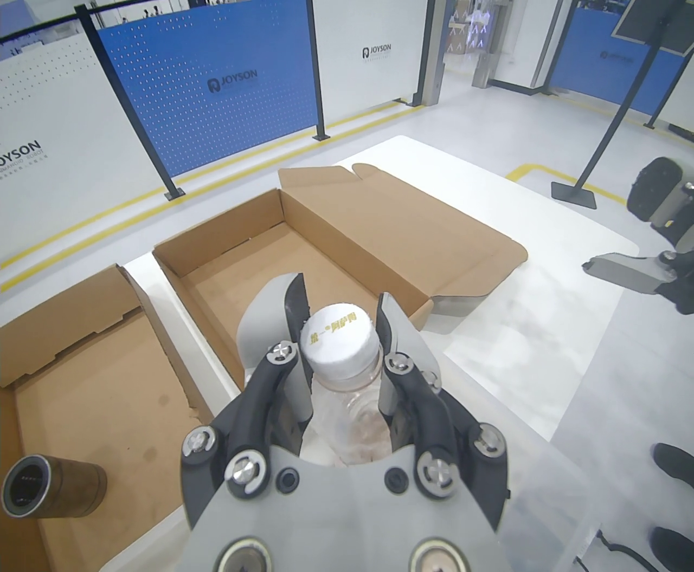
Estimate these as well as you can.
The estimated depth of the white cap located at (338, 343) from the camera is 11.2 centimetres.
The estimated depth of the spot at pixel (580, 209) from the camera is 170.2 centimetres.
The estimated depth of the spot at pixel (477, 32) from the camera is 294.0 centimetres.
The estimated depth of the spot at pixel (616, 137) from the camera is 240.1 centimetres.
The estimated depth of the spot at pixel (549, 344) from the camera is 33.0 centimetres.
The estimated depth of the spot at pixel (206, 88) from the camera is 176.4 centimetres.
